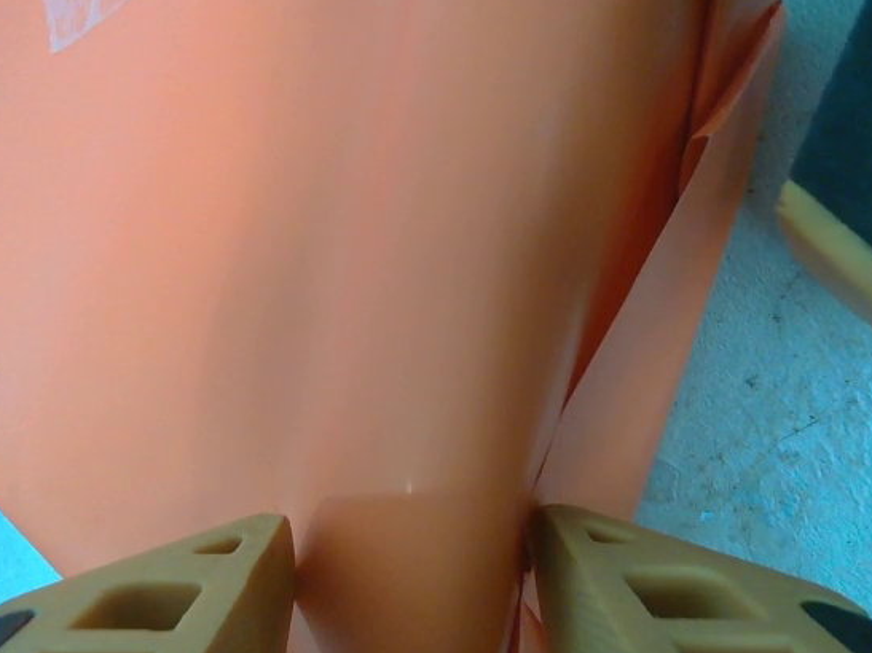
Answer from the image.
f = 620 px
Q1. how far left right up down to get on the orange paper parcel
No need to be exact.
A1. I'd say 0.02 m left and 0.04 m up.

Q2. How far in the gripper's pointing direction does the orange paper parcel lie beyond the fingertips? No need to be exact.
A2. Roughly 0.04 m.

